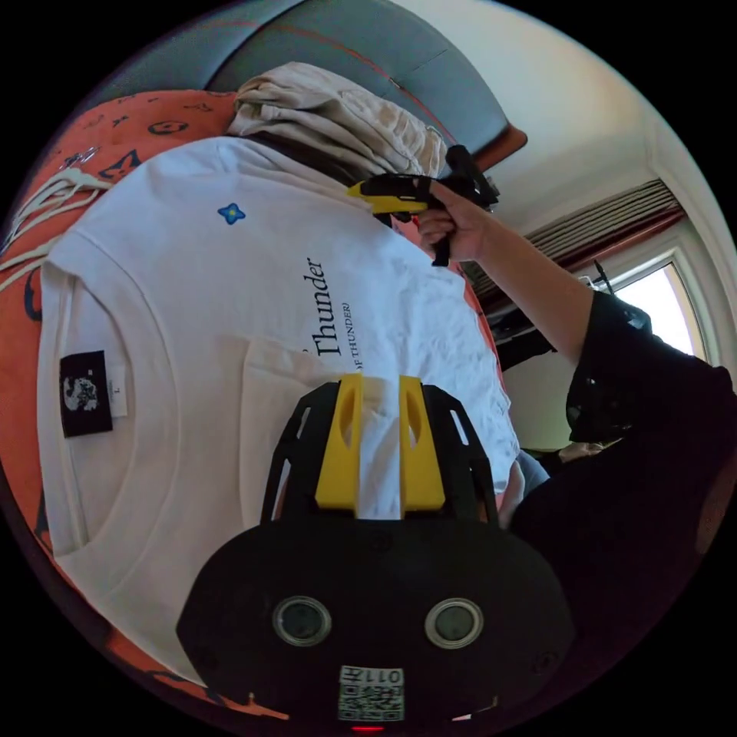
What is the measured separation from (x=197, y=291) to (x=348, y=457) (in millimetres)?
142

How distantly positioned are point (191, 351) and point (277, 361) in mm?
58

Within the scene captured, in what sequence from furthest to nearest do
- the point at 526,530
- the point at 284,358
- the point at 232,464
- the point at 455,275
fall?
the point at 455,275, the point at 526,530, the point at 284,358, the point at 232,464

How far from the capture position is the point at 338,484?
0.066 m

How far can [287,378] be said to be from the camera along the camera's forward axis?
0.464 ft

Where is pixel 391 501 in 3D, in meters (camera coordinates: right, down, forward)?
(0.013, 0.101, 0.154)

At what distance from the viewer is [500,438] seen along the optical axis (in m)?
0.400

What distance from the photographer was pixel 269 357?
137 mm

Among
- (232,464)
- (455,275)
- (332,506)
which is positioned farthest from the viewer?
(455,275)

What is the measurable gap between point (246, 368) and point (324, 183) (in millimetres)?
302

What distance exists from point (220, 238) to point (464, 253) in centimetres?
26.8

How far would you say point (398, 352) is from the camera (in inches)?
9.93

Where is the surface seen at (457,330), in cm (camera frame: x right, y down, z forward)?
(17.1, -9.1, 41.6)

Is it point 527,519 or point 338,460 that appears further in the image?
point 527,519

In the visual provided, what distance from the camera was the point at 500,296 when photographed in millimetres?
1351

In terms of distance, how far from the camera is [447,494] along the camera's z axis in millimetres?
62

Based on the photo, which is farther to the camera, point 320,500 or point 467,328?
point 467,328

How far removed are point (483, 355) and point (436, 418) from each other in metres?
0.451

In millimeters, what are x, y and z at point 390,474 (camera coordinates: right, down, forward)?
(13, 81, 166)

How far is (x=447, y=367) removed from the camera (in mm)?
328

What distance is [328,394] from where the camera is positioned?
0.338ft

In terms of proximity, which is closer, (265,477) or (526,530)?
(265,477)

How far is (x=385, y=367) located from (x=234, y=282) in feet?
0.524
